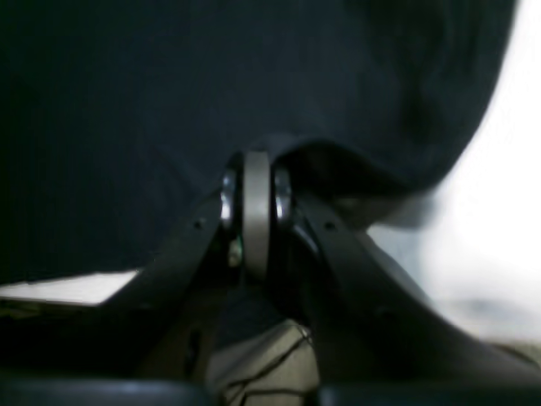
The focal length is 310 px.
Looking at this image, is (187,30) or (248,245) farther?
(187,30)

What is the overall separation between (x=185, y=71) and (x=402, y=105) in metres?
0.15

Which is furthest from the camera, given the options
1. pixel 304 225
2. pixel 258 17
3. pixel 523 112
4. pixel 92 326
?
pixel 258 17

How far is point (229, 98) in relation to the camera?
192mm

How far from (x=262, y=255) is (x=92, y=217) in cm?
21.7

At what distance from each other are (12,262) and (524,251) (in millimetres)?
432

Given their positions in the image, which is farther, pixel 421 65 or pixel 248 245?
pixel 421 65

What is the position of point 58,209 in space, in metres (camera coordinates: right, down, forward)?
(-0.196, 0.006, 0.279)

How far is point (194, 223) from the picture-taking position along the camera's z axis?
86mm

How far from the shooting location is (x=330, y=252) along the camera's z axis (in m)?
0.07

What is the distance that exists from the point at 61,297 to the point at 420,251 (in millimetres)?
305

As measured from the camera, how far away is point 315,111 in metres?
0.17

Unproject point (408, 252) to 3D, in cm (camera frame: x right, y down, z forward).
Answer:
(6.9, 2.5, 15.6)

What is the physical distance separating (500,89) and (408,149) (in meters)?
0.04

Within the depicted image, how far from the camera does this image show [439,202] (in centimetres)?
14.9

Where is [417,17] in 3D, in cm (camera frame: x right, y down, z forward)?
(7.2, -9.0, 15.1)

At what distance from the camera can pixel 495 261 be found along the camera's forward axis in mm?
140

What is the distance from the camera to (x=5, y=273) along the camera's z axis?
331 millimetres

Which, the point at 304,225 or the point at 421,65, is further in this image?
the point at 421,65

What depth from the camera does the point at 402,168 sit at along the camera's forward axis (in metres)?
0.15

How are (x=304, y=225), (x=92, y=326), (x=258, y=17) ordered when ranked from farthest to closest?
(x=258, y=17)
(x=304, y=225)
(x=92, y=326)

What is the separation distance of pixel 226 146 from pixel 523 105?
0.15 m

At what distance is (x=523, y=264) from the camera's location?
136mm
